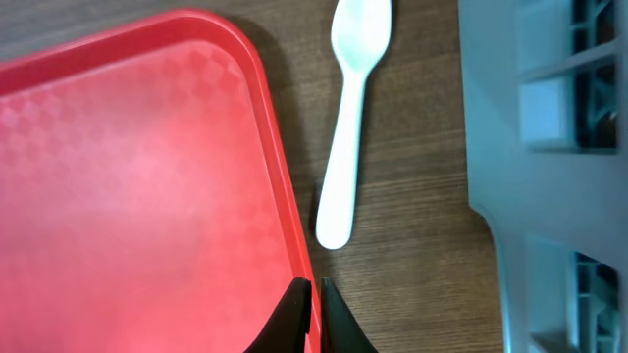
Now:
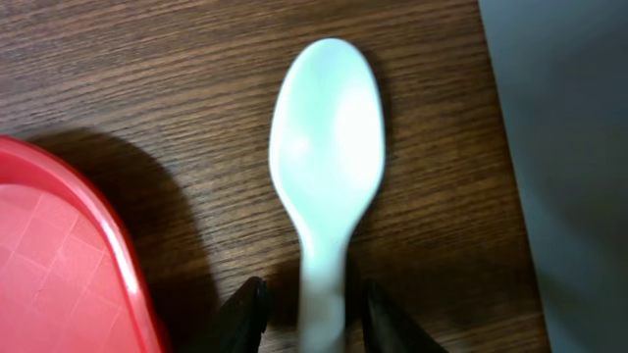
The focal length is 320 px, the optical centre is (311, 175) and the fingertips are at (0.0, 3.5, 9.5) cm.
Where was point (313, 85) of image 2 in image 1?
out of view
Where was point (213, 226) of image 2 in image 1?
[297, 71]
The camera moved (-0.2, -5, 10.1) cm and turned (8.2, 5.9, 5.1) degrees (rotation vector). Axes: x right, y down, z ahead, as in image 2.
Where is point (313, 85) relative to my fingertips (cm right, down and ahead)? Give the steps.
Match in image 1: out of view, so can't triangulate
Depth by eye ≈ 9.4 cm
Right of the camera = (x - centre x) × depth / focal length = (313 - 311) × 9.4 / 320 = 0.1 cm
Down from the camera = (y - centre y) × depth / focal length = (85 - 175) × 9.4 / 320 = -2.6 cm
From the fingertips = (right, down, depth) - fingertips = (0.1, -2.6, 9.4) - (0.0, 3.5, 9.5) = (0.1, -6.1, -0.1) cm
Between the fingers? no
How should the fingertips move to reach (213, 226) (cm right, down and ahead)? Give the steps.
Match in image 1: (297, 71)
Lens distortion: small
With the camera's turn undone = (297, 71) rotated by (-8.2, -5.9, -5.1) degrees = (258, 122)
Parallax in y = 122 - 226 = -104 px
Pixels from centre = 122 - 175 = -53 px
Depth = (focal length × move down - pixels from centre × move ahead) / parallax = (320 × (-5) - (-53) × 10.1) / (-104) = (-1600 - (-535.3)) / (-104) = -1064.7 / (-104) = 10.2 cm
Right of the camera = (x - centre x) × depth / focal length = (213 - 311) × 10.2 / 320 = -3.1 cm
Down from the camera = (y - centre y) × depth / focal length = (226 - 175) × 10.2 / 320 = 1.6 cm
From the fingertips = (right, down, depth) - fingertips = (-3.1, 1.6, 10.2) - (0.0, 3.5, 9.5) = (-3.1, -1.9, 0.7) cm
Between the fingers? maybe
